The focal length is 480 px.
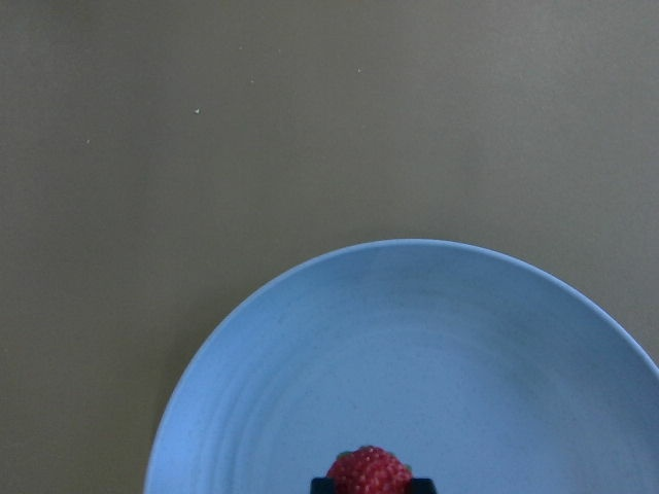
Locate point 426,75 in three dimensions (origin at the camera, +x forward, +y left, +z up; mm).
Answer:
(260, -52, 93)

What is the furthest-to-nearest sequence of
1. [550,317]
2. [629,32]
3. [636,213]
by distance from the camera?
[629,32] > [636,213] > [550,317]

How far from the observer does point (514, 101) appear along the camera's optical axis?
0.824ft

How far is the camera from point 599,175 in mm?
238

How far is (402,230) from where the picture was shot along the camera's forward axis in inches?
9.57

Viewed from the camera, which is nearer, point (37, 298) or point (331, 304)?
point (331, 304)

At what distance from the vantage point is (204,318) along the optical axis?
0.803 ft

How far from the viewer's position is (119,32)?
0.947 feet

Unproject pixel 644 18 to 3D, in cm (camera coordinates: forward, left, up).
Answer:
(25.3, -16.8, 12.2)

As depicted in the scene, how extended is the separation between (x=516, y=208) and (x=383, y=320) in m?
0.088

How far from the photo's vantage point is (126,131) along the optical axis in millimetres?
273

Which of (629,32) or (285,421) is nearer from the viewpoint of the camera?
(285,421)

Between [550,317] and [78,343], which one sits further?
[78,343]

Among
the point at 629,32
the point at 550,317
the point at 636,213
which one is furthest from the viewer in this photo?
the point at 629,32

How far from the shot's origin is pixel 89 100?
0.280 meters

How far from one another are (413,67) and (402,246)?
11.2 centimetres

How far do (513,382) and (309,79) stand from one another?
7.45 inches

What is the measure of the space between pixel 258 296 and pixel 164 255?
7.3 cm

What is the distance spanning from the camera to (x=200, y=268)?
0.251 m

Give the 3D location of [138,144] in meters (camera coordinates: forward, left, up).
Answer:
(0.270, 0.109, 0.057)

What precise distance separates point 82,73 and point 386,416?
26.0 cm

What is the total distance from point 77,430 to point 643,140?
320mm

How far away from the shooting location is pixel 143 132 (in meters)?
0.272
